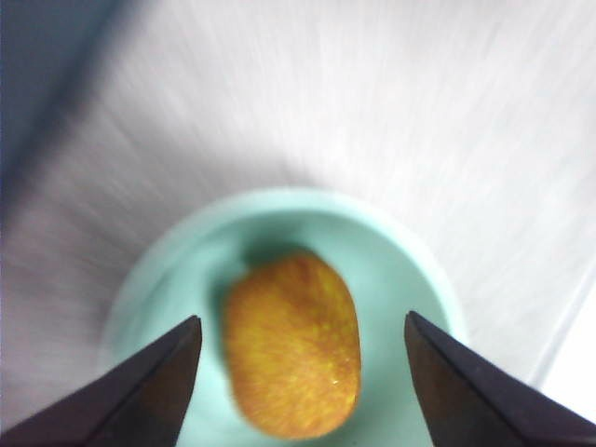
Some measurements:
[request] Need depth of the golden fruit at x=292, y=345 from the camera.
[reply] The distance from the camera to the golden fruit at x=292, y=345 is 15.2 centimeters.
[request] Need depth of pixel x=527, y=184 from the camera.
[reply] The distance from the camera to pixel x=527, y=184 is 21.1 centimeters.
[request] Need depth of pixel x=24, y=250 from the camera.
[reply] The distance from the camera to pixel x=24, y=250 is 18.5 centimeters.
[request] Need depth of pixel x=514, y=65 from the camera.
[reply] The distance from the camera to pixel x=514, y=65 is 21.1 centimeters.
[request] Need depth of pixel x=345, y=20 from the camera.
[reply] The distance from the camera to pixel x=345, y=20 is 20.1 centimeters.
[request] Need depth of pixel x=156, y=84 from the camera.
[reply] The distance from the camera to pixel x=156, y=84 is 19.2 centimeters.
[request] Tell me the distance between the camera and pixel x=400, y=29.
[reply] Pixel x=400, y=29 sits 20.4 centimeters from the camera.
